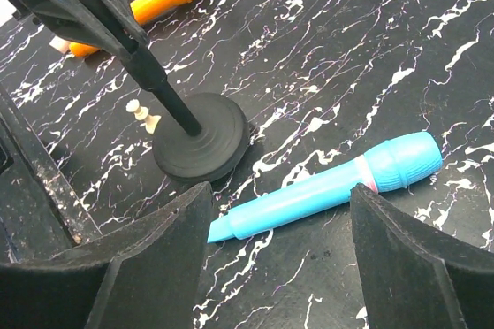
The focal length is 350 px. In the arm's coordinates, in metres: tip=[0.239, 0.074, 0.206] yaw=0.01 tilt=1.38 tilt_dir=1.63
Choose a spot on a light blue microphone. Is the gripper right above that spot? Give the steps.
Light blue microphone: at (403, 160)
Where the gripper would land: (337, 269)
Offset right in the image ≈ 0.068 m
Offset up in the image ≈ 0.078 m
Image right, in the arm's axes = (cos(yaw), sin(yaw)) = (cos(0.01), sin(0.01)) = (1.000, 0.010)
Image up, in the arm's axes = (-sin(yaw), cos(yaw)) = (-0.010, 1.000)
Move = offset right × image right + offset up × image up = 0.068 × (1.000, 0.010) + 0.078 × (-0.010, 1.000) = (0.067, 0.079) m
Target = tip + move = (0.239, 0.074) + (0.067, 0.079) = (0.306, 0.153) m
Length of the move = √(0.067² + 0.079²) = 0.104 m
Lined up (within 0.02 m)? 0.104 ≥ 0.02, so no
